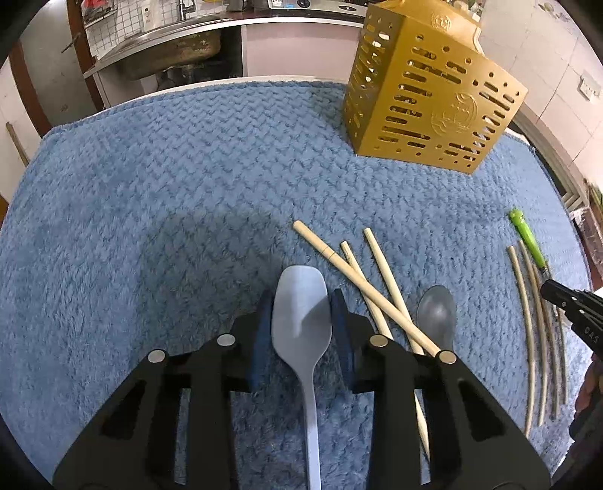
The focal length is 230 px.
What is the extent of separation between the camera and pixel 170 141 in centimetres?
18.1

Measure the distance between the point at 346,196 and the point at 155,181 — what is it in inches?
6.03

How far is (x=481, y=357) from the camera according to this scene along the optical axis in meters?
0.119

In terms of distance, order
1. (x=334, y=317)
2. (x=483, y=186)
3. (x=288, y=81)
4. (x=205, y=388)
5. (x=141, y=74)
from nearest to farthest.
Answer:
1. (x=205, y=388)
2. (x=334, y=317)
3. (x=483, y=186)
4. (x=288, y=81)
5. (x=141, y=74)

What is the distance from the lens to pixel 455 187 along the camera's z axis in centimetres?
19.3

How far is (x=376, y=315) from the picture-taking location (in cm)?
12.7

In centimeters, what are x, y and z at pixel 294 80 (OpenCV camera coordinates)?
(-0.9, -20.6, 24.9)

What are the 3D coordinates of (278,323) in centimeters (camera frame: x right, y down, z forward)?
(-1.2, 4.4, 11.9)

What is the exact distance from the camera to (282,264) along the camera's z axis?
0.139 metres

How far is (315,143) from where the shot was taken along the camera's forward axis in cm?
19.3

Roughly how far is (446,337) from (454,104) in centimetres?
17.7

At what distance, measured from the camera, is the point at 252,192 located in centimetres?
16.1

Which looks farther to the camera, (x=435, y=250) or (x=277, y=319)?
(x=435, y=250)

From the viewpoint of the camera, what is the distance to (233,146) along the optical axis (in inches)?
7.14

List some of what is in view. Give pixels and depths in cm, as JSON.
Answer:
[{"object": "yellow holder", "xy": [433, 101], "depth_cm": 13.6}, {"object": "grey spoon", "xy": [437, 305], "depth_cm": 12.6}, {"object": "pale blue spoon", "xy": [301, 320], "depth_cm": 12.0}]

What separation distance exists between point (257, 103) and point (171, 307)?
21.4 cm

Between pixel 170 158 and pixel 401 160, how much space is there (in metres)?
0.210

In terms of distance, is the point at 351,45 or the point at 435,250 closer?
the point at 435,250
